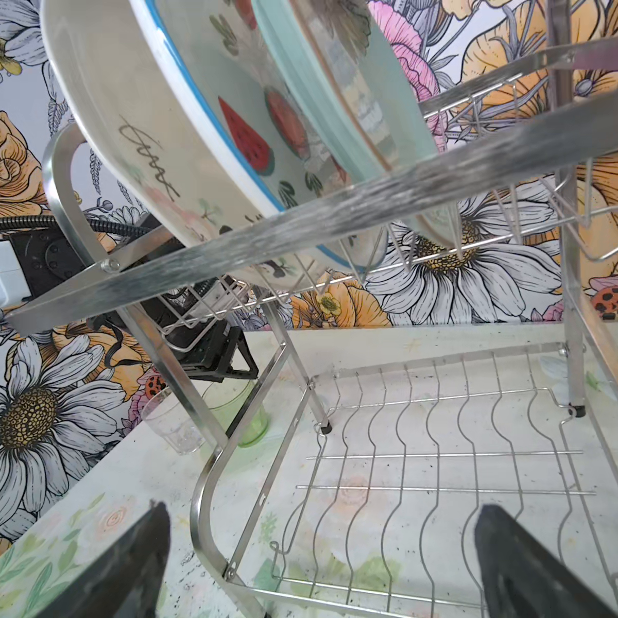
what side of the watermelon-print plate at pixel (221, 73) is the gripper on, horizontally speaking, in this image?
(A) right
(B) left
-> A
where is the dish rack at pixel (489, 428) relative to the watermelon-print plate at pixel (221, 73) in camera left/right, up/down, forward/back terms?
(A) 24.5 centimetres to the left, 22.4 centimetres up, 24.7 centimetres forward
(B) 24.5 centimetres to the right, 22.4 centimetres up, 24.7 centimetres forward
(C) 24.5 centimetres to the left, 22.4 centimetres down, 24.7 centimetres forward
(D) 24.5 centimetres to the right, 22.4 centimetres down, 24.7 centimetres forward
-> D
